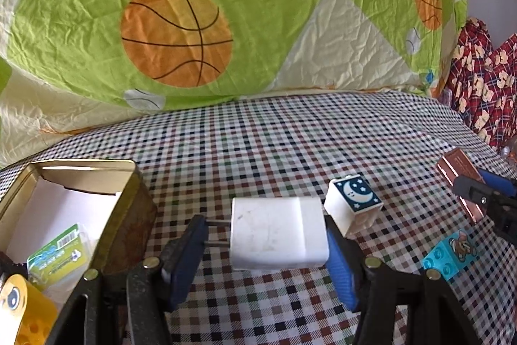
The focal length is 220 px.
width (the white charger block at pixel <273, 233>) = 4.6 cm
